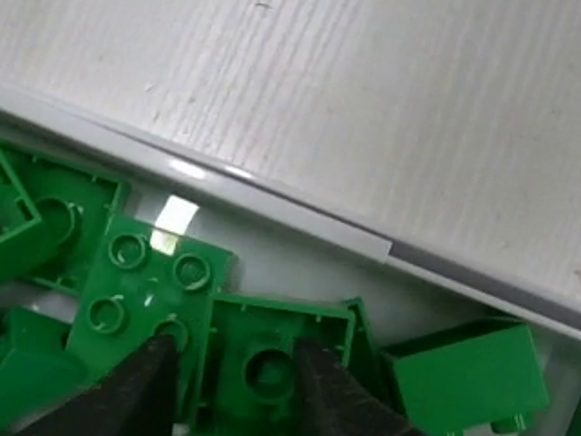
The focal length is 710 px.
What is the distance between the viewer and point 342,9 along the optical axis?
0.208 meters

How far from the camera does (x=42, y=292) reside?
0.179 meters

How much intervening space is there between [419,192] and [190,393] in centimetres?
8.5

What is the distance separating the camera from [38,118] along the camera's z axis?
153 millimetres

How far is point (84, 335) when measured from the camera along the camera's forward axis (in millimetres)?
166

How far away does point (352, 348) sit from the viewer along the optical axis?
16.7 cm

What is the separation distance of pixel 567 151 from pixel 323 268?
0.077 metres

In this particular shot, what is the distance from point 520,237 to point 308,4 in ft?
0.293

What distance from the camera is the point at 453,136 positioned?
204mm

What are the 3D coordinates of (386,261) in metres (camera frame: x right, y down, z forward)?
(0.021, 0.009, 0.153)

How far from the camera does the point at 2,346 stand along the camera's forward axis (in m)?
0.164

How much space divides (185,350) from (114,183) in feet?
0.149

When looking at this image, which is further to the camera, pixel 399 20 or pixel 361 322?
pixel 399 20

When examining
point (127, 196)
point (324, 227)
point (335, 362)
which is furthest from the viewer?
point (127, 196)

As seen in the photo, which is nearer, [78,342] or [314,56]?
[78,342]

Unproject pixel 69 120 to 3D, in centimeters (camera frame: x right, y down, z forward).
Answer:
(-4.8, -2.1, 15.4)

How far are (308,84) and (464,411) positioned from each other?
100 millimetres

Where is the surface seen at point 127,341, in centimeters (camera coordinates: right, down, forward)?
(-3.9, 3.0, 16.7)

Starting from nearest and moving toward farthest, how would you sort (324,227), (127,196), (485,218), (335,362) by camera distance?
(335,362)
(324,227)
(127,196)
(485,218)

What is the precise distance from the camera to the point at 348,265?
19.1 centimetres

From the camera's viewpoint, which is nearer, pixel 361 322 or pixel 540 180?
pixel 361 322

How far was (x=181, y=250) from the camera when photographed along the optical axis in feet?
0.554
